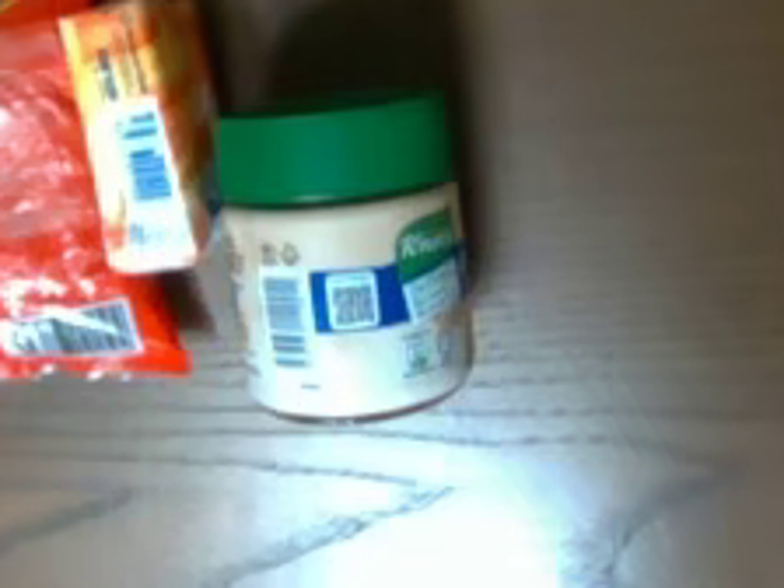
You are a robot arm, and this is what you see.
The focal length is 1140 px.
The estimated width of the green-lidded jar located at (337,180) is 6.2 centimeters.
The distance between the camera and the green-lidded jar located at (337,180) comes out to 29.1 centimeters.
